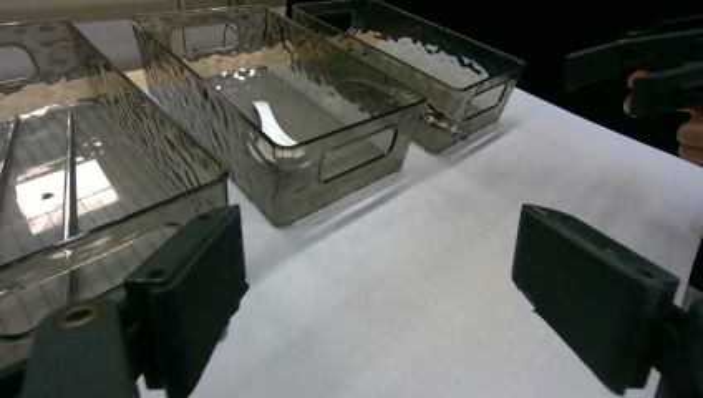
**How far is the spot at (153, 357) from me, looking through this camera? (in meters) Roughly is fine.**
0.07 meters

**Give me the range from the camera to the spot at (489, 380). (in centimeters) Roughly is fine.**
21 centimeters

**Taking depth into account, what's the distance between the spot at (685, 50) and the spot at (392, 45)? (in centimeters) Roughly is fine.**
37 centimeters

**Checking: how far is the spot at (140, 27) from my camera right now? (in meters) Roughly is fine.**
0.33 meters

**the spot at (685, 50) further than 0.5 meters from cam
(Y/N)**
N

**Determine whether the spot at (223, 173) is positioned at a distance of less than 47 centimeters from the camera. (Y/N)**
Y

